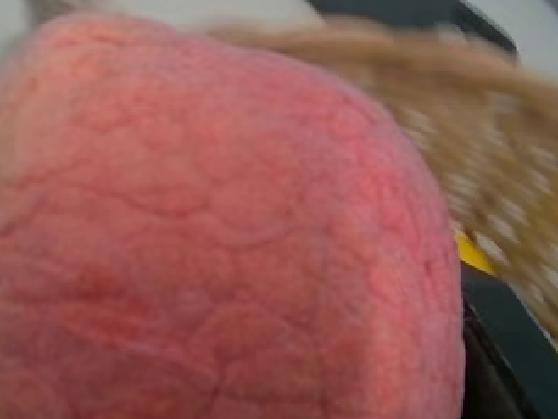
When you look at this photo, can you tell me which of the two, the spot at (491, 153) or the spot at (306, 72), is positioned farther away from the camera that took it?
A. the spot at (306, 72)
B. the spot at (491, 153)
B
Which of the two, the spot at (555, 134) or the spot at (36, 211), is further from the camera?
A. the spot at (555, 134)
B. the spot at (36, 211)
A
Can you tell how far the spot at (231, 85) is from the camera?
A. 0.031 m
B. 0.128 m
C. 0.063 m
C
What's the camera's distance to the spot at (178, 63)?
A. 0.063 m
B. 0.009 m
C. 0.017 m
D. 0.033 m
A
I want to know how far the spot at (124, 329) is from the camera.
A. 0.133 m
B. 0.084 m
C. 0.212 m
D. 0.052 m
D
